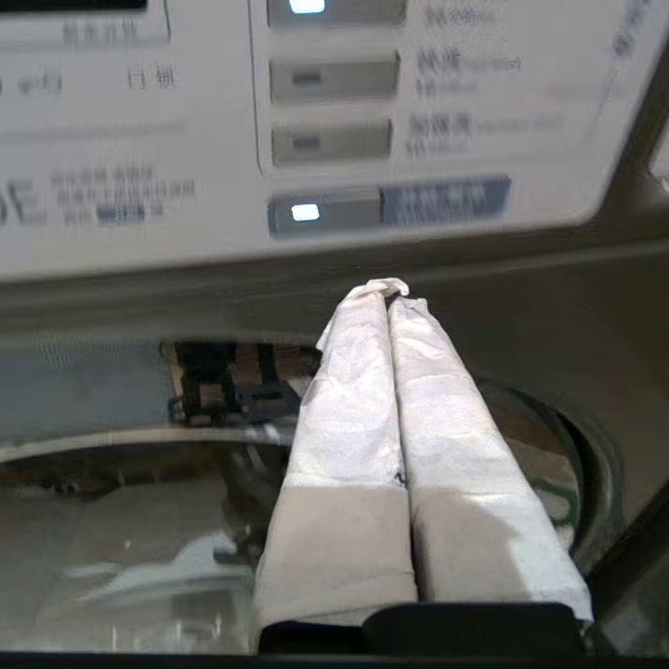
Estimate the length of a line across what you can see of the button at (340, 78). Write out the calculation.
Physical size ≈ 2.6 cm
Edge pixels: (271, 82), (398, 75)
Size in the image = sqrt((398 - 271)^2 + (82 - 75)^2) = 127 px
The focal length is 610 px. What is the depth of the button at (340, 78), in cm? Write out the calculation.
Distance = focal length * physical size / size in the image = 610 * 2.6 / 127 = 12.5 cm
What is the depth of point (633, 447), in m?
0.307
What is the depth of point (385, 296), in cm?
12.4
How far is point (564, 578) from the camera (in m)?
0.074
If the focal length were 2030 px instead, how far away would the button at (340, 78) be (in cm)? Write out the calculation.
Distance = focal length * physical size / size in the image = 2030 * 2.6 / 127 = 41.6 cm
